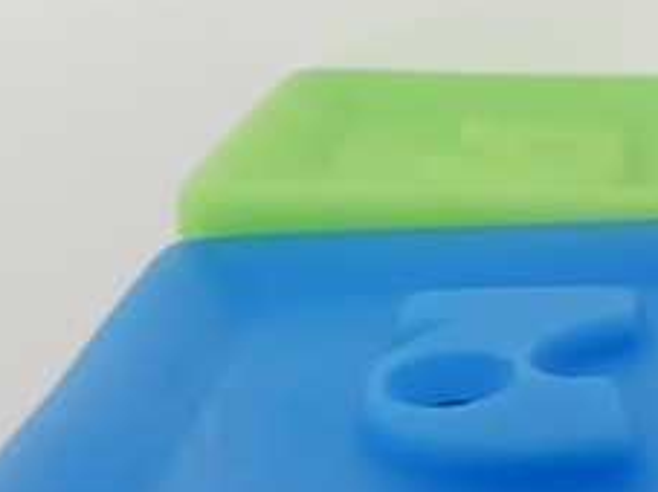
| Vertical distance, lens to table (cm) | 16 |
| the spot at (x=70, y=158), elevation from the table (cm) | 0 |
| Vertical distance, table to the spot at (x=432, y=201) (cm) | 5 |
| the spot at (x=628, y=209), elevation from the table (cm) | 5 |
